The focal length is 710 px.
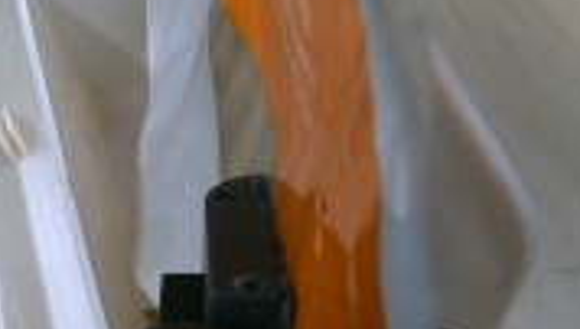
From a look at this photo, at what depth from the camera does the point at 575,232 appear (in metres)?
0.200

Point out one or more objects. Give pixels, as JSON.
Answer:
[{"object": "orange packet", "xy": [330, 167]}]

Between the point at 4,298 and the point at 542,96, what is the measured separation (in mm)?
168

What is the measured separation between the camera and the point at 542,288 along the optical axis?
192 millimetres

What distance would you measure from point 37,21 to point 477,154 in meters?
0.113

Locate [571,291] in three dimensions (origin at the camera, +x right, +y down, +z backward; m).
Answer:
(0.071, 0.033, -0.192)

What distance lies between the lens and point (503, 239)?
0.359 ft

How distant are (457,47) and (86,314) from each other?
14.1 cm

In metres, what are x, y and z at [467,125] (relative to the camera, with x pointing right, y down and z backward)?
(0.026, -0.006, -0.111)

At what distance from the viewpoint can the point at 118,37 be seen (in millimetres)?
199

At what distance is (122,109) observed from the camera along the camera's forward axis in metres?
0.217

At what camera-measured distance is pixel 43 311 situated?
0.191 m

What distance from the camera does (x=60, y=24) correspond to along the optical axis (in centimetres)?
18.7

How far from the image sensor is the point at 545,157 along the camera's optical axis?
0.694 ft
